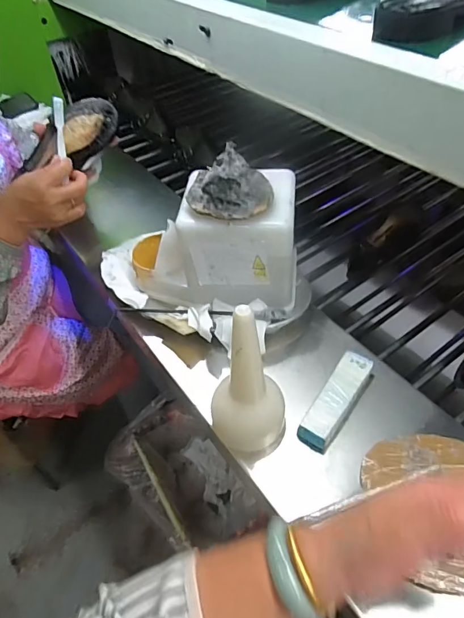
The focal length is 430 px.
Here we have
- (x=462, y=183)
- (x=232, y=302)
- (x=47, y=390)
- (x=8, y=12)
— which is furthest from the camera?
(x=8, y=12)

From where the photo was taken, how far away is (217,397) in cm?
51.6

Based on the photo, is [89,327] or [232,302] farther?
[89,327]

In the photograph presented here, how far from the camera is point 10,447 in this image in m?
1.14

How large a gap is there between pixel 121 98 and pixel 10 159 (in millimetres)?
548

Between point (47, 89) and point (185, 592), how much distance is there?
1305 millimetres

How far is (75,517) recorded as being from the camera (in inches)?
46.44

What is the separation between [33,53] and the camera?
3.736 feet

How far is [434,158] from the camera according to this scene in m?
0.43

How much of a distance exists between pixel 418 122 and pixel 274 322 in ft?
1.00

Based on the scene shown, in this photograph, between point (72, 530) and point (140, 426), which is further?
point (72, 530)

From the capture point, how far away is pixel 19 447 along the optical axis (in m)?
1.18

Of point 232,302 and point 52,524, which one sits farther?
point 52,524

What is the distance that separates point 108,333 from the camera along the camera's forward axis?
3.193ft

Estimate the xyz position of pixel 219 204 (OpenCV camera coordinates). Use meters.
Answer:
(-0.015, -0.129, 0.532)

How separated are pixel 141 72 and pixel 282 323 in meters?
1.05

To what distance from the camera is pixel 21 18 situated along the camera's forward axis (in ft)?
3.53

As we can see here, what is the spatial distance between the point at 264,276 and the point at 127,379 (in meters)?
0.60

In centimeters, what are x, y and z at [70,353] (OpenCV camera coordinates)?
(-33.8, 9.3, 90.3)

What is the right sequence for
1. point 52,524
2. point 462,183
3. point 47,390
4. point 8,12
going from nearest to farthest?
1. point 462,183
2. point 47,390
3. point 8,12
4. point 52,524

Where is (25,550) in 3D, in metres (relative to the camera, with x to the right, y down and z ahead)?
(-0.547, 0.638, 1.138)

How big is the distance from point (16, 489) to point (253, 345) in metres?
1.08

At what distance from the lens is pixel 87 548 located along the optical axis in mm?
1139
